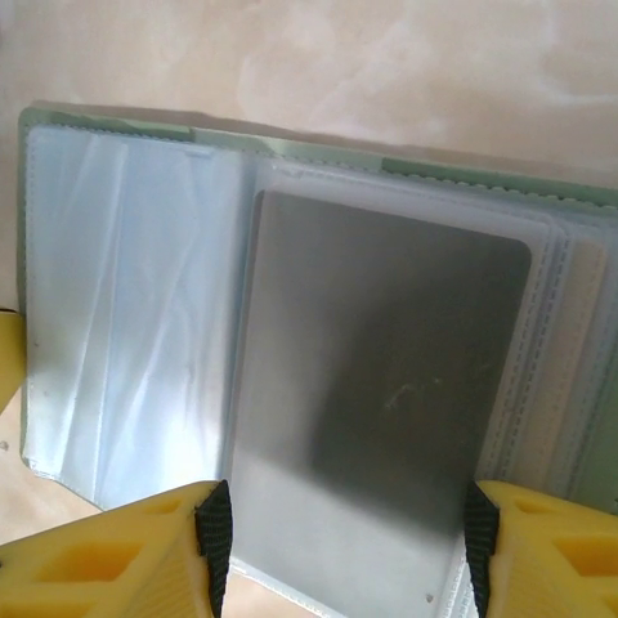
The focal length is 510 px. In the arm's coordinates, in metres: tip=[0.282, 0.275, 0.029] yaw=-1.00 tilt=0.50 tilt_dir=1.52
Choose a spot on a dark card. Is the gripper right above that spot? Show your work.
Dark card: at (384, 388)
Where the gripper would land: (372, 476)
Error right in the image ≈ 0.002 m
Error up in the image ≈ 0.020 m
Image right, in the arm's axes = (cos(yaw), sin(yaw)) = (cos(-1.00), sin(-1.00)) = (0.540, -0.841)
Image up, in the arm's axes = (-sin(yaw), cos(yaw)) = (0.841, 0.540)
Move = error right × image right + error up × image up = 0.002 × (0.540, -0.841) + 0.020 × (0.841, 0.540) = (0.018, 0.009) m
Target = tip + move = (0.282, 0.275) + (0.018, 0.009) = (0.300, 0.284) m
Distance to move = √(0.018² + 0.009²) = 0.02012 m
Lined up (within 0.02 m)? 0.02012 ≥ 0.02, so no
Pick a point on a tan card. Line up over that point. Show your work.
Tan card: at (564, 354)
Where the gripper would land: (372, 476)
Error right in the image ≈ 0.034 m
Error up in the image ≈ 0.029 m
Image right, in the arm's axes = (cos(yaw), sin(yaw)) = (cos(-1.00), sin(-1.00)) = (0.540, -0.841)
Image up, in the arm's axes = (-sin(yaw), cos(yaw)) = (0.841, 0.540)
Move = error right × image right + error up × image up = 0.034 × (0.540, -0.841) + 0.029 × (0.841, 0.540) = (0.043, -0.013) m
Target = tip + move = (0.282, 0.275) + (0.043, -0.013) = (0.325, 0.262) m
Distance to move = √(0.043² + (-0.013)²) = 0.045 m
Lined up before moving (within 0.02 m)? 0.045 ≥ 0.02, so no
